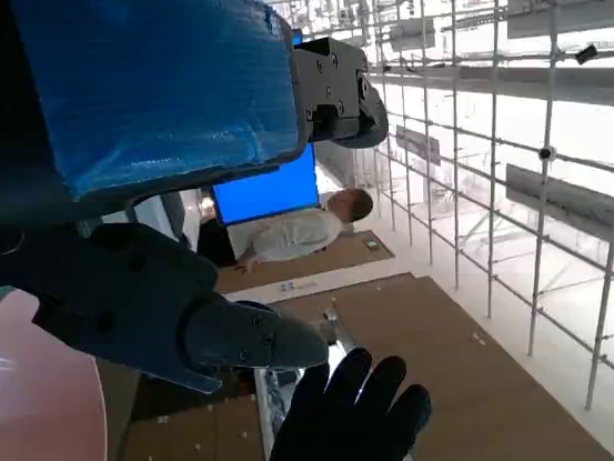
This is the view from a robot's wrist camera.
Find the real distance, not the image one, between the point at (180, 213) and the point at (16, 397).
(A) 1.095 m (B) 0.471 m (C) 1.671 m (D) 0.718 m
(A) 1.095 m
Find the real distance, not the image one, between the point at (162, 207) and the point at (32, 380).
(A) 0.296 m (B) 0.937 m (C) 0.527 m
(B) 0.937 m
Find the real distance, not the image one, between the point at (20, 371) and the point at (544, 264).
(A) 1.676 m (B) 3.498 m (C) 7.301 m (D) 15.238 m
(B) 3.498 m
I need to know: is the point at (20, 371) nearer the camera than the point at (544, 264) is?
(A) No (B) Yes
(B) Yes
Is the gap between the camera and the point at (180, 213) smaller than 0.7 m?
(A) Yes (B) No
(B) No
